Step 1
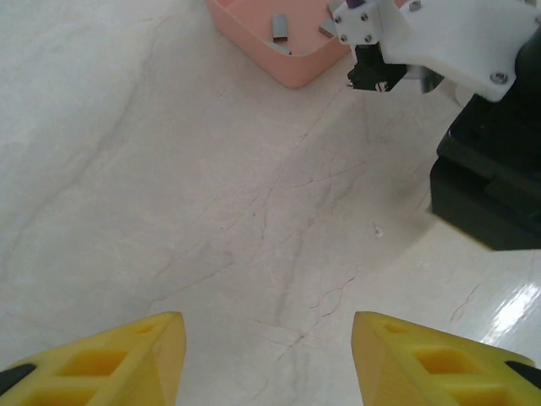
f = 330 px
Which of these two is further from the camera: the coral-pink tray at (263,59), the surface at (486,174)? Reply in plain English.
The farther one is the coral-pink tray at (263,59).
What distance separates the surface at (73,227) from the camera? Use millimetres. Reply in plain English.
Maybe 246 mm.
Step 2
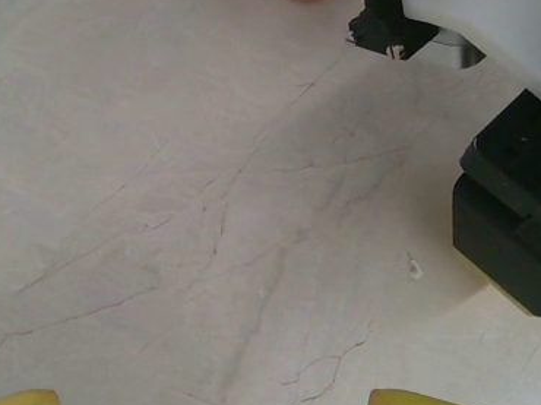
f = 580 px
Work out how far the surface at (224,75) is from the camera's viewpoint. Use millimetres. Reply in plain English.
Approximately 259 mm.
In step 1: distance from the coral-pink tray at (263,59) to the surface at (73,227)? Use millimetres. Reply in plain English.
Best guess: 196 mm.
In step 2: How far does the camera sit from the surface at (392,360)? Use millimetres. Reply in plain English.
Approximately 227 mm.
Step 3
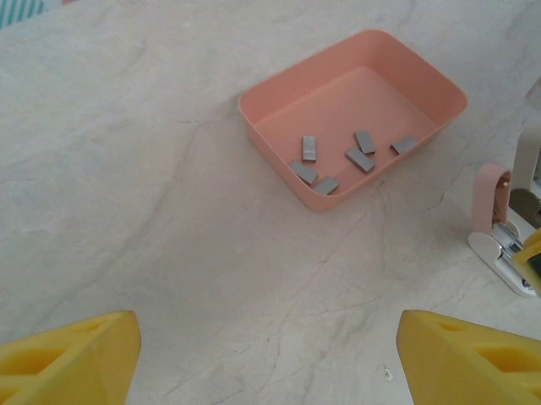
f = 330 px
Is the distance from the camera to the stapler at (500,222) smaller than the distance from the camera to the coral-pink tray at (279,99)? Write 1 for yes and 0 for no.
1
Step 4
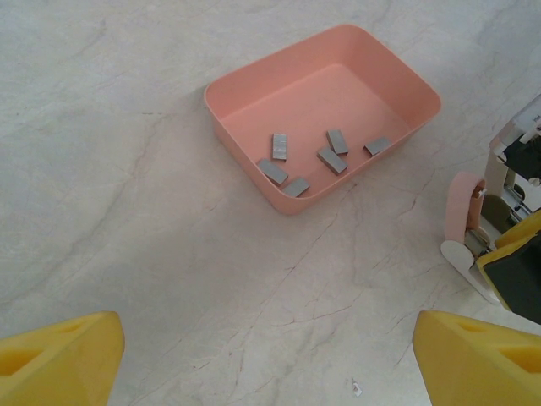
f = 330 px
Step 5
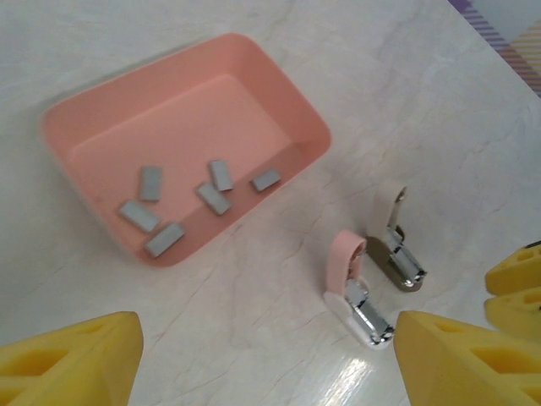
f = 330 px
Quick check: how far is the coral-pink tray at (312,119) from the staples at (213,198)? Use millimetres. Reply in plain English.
Somewhere around 107 mm.
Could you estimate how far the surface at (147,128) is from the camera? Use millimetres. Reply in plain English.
Its depth is about 268 mm.
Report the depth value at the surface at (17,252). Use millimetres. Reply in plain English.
Looks like 213 mm.
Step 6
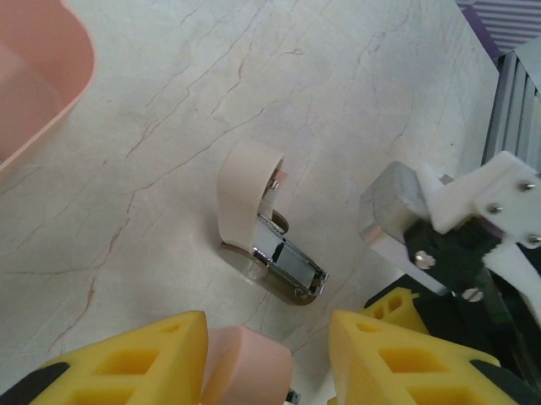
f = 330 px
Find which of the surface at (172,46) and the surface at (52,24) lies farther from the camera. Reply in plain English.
The surface at (172,46) is farther.
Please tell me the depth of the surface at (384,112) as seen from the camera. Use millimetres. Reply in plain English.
It's about 262 mm away.
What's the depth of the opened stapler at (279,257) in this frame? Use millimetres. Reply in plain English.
About 162 mm.
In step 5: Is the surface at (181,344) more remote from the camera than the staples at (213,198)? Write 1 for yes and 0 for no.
0
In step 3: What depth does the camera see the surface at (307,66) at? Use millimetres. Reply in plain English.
Close to 321 mm.
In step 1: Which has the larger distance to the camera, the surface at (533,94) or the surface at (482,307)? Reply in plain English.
The surface at (482,307) sits farther back.
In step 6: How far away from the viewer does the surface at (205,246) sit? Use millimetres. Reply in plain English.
Depth: 162 mm.
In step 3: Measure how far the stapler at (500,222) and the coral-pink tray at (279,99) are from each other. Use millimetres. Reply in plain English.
Estimated: 221 mm.
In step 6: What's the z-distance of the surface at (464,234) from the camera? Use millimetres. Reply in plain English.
Roughly 98 mm from the viewpoint.
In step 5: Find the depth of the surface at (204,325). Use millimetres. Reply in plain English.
It's 233 mm away.
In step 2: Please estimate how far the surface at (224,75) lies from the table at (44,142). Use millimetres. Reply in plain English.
I get 85 mm.
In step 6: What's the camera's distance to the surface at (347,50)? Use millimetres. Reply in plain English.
Roughly 249 mm from the viewpoint.
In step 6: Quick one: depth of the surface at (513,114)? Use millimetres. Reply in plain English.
412 mm from the camera.
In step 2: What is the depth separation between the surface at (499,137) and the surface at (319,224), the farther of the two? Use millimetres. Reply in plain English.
The surface at (319,224) is 90 mm farther back.
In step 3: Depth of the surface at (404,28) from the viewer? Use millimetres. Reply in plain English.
404 mm or so.
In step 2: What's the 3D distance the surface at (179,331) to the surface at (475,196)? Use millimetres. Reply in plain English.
It's about 117 mm.
